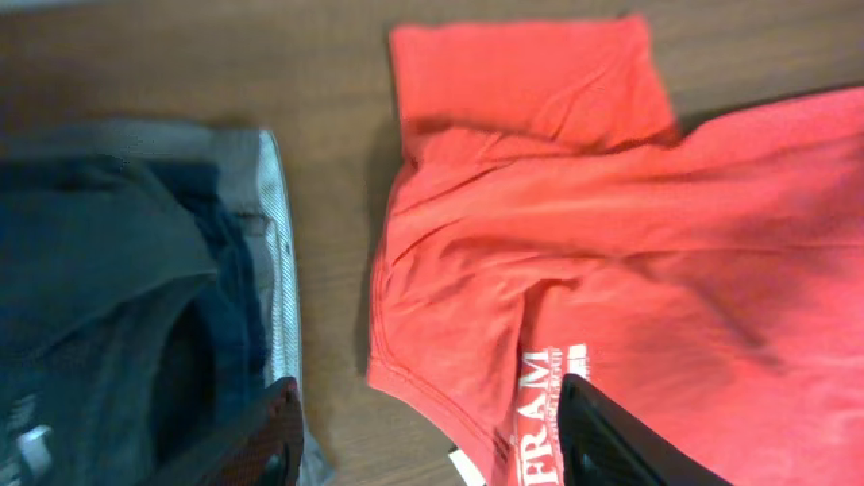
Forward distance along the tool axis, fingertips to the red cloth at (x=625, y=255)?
Approximately 236 millimeters.
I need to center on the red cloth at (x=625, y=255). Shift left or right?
My answer: right.
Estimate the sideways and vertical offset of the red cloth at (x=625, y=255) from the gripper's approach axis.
The gripper should go 153 millimeters to the right and 88 millimeters down.
